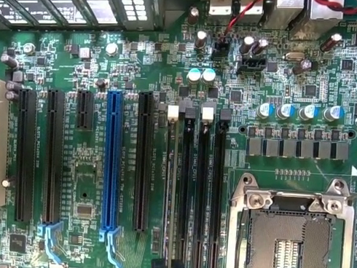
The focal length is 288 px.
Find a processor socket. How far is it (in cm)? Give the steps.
Location: (287, 251)
Edge pixels: (227, 237), (353, 245)
Apparent size = √((353 - 227)² + (245 - 237)²) = 126 px
True size ≈ 7.8 cm
Distance = focal length × true size / apparent size = 288 × 7.8 / 126 = 17.8 cm
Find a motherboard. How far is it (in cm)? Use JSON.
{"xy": [86, 193], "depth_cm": 19.7}
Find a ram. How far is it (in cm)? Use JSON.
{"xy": [168, 200], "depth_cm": 19.0}
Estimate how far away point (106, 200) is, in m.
0.19
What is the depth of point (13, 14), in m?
0.18
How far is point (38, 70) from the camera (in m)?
0.20
